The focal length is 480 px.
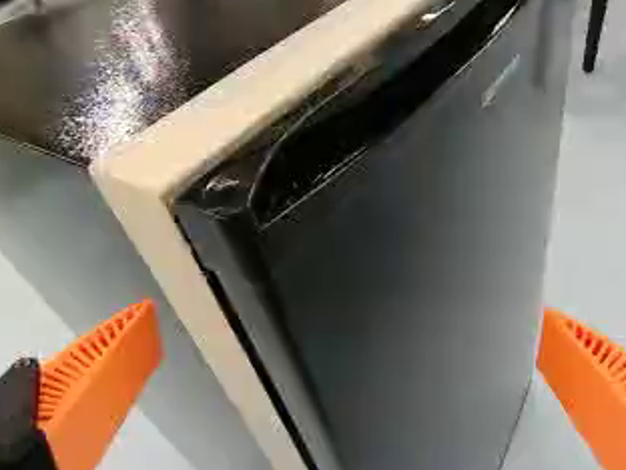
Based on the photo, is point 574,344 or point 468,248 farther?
point 468,248

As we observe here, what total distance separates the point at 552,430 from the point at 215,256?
836mm

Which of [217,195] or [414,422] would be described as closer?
[217,195]

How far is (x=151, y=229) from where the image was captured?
0.21 metres

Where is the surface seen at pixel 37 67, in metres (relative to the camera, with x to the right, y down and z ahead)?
(-0.182, -0.112, 0.328)

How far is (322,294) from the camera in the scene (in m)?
0.22

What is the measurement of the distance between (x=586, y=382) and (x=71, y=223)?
26.3cm

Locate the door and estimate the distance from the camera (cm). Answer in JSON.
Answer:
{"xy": [396, 252], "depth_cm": 26.2}

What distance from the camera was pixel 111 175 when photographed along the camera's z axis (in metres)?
0.20

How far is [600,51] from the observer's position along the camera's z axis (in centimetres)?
180.6

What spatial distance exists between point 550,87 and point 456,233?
0.735ft

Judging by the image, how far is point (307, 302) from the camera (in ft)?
0.69

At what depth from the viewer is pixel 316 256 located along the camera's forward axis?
0.671 ft

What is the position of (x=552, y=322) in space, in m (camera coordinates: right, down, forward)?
(0.087, 0.032, 0.168)

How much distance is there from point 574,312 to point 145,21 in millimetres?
973

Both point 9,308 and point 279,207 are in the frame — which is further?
point 9,308

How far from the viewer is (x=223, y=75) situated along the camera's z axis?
0.832 feet

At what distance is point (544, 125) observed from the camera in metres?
0.46
